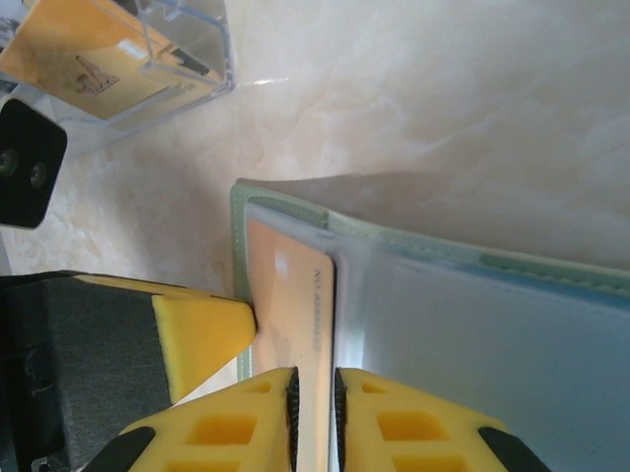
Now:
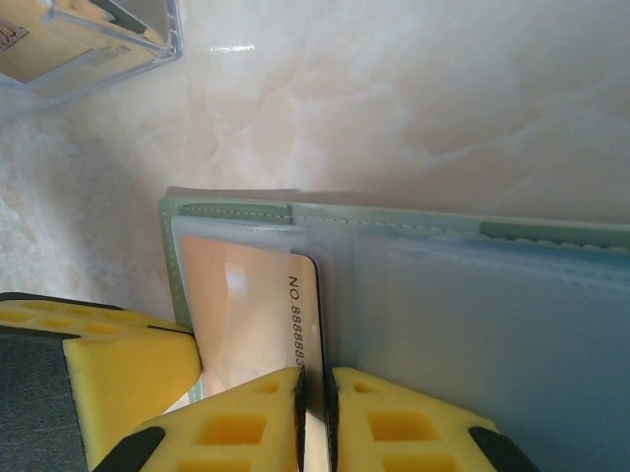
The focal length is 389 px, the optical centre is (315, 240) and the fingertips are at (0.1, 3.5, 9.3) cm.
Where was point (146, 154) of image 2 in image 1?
[204, 167]
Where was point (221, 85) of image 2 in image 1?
[267, 108]
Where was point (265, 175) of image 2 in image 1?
[302, 173]
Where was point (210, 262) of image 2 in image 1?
[265, 244]
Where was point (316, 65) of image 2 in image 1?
[338, 87]
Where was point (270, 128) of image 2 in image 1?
[305, 136]
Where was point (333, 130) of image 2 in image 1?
[352, 133]
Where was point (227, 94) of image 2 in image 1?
[271, 114]
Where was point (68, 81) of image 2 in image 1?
[140, 115]
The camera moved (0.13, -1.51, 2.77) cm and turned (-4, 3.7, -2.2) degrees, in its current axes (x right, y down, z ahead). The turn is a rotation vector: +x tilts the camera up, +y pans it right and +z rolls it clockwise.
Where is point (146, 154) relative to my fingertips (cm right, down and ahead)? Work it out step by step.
In image 1: (204, 167)
Lens distortion: small
With the camera's turn undone = (204, 167) rotated by (4, -3.7, 2.2) degrees = (178, 132)
Parallax in x = 178 − 146 = 32 px
Pixels from centre = 178 − 315 = -137 px
Depth = (focal length × move right − pixels from centre × move ahead) ÷ parallax = (389 × 0.13 − (-137) × 2.77) ÷ 32 = (50.57 − (-379.49)) ÷ 32 = 430.06 ÷ 32 = 13.4 cm
Right of the camera = (x − centre x) × depth ÷ focal length = (146 − 315) × 13.4 ÷ 389 = -5.8 cm
Down from the camera = (y − centre y) × depth ÷ focal length = (154 − 240) × 13.4 ÷ 389 = -3.0 cm
Offset = (right, down, depth) − fingertips = (-5.8, -3.0, 13.4) − (0.1, 3.5, 9.3) = (-5.9, -6.5, 4.1) cm
Between the fingers? no
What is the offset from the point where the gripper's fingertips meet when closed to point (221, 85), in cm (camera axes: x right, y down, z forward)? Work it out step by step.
In image 1: (267, 108)
Lens distortion: small
With the camera's turn undone = (267, 108) rotated by (4, -3.7, 2.2) degrees = (245, 73)
Parallax in x = 245 − 221 = 24 px
Pixels from centre = 245 − 315 = -70 px
Depth = (focal length × move right − pixels from centre × move ahead) ÷ parallax = (389 × 0.13 − (-70) × 2.77) ÷ 24 = (50.57 − (-193.9)) ÷ 24 = 244.47 ÷ 24 = 10.2 cm
Right of the camera = (x − centre x) × depth ÷ focal length = (221 − 315) × 10.2 ÷ 389 = -2.5 cm
Down from the camera = (y − centre y) × depth ÷ focal length = (85 − 240) × 10.2 ÷ 389 = -4.1 cm
Offset = (right, down, depth) − fingertips = (-2.5, -4.1, 10.2) − (0.1, 3.5, 9.3) = (-2.6, -7.6, 0.9) cm
Between the fingers? no
